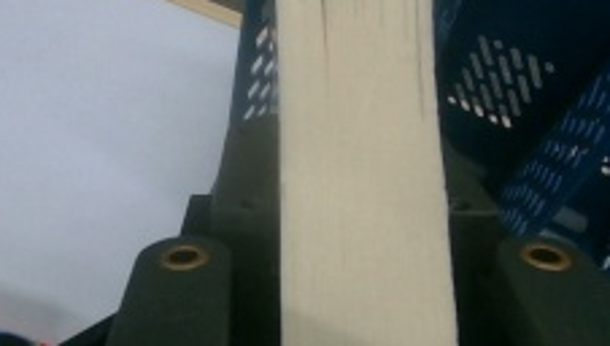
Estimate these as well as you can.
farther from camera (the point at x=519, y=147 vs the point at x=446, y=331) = point at x=519, y=147
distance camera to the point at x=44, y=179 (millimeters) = 457
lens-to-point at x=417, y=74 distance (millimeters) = 77
